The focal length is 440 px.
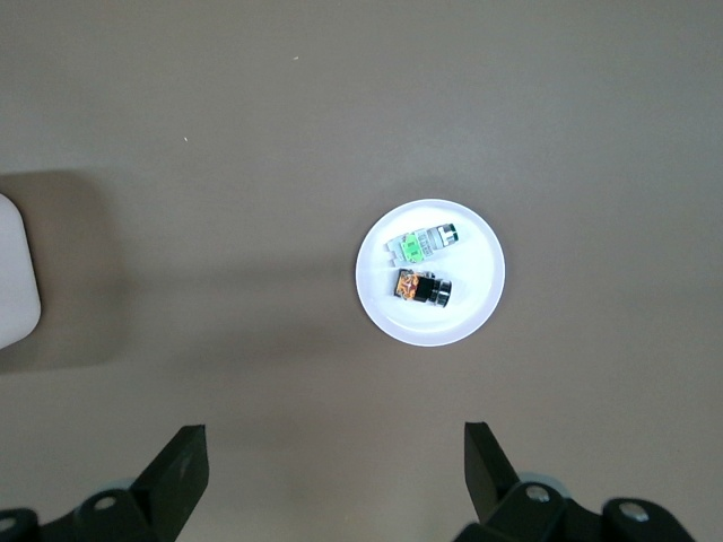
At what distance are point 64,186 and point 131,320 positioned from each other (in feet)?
0.612

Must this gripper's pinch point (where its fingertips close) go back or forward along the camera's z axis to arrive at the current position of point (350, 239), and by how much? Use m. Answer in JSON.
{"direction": "forward", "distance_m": 0.387}

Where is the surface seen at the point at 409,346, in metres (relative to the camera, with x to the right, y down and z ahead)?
(0.059, 0.096, 0.571)

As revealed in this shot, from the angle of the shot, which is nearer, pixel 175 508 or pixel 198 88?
pixel 175 508

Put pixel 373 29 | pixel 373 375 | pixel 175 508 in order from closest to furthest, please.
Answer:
pixel 175 508, pixel 373 29, pixel 373 375

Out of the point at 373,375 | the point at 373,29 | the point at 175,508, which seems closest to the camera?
the point at 175,508

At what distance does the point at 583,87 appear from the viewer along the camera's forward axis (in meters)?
0.520

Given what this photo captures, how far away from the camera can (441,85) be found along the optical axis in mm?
521

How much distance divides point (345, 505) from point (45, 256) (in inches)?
20.44

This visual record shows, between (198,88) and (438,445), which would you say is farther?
(438,445)

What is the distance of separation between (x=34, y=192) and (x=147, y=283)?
18.0 centimetres

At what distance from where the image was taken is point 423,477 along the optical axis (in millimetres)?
599

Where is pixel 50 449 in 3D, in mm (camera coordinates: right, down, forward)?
(-435, 246, 600)

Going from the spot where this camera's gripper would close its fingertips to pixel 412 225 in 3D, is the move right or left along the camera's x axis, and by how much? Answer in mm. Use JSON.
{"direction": "right", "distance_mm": 71}

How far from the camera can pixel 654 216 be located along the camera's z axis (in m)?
0.541

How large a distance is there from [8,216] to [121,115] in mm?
179

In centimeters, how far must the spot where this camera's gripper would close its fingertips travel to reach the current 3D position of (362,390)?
42.8

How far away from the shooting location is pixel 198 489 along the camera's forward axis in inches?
5.64

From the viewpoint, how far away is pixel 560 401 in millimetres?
580

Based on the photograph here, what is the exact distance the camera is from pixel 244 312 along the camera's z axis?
1.860ft

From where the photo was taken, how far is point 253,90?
0.525 metres

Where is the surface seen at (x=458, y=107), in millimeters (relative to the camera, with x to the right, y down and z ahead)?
(113, -199, 525)

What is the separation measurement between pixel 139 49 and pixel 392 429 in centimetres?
57.5

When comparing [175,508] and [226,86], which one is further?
[226,86]

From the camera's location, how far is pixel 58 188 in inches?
21.49

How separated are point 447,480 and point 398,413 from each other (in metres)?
0.120

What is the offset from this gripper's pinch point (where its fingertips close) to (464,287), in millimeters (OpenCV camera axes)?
(138, -41, 391)
